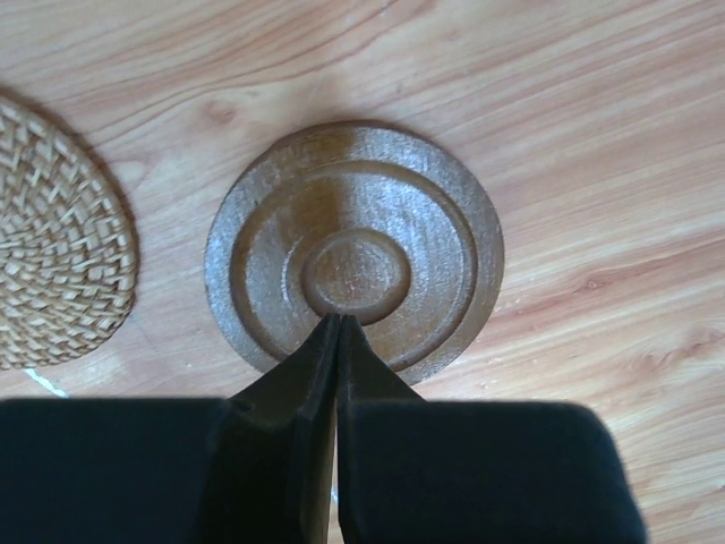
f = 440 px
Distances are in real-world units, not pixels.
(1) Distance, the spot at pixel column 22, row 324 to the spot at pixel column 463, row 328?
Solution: 0.167 m
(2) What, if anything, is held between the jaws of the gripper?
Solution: Nothing is visibly held.
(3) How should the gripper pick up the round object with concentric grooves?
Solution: It should open its jaws and grasp the object by its outer rim.
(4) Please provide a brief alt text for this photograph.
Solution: Gripper above a grooved brown disc beside a woven mat
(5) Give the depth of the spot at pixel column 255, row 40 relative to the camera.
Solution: 0.132 m
